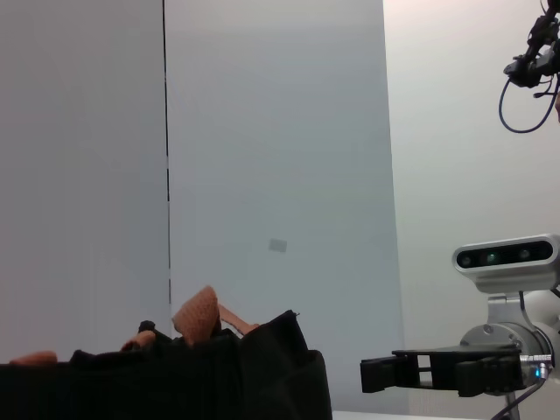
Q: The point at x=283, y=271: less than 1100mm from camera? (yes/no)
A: yes
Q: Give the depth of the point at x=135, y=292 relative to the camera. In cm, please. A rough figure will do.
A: 81cm
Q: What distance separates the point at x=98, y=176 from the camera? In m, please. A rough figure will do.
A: 0.74m
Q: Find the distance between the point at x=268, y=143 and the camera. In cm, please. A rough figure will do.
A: 87cm
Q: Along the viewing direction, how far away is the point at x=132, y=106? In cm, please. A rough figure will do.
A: 83cm
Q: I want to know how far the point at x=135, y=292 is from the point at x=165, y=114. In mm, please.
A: 310mm
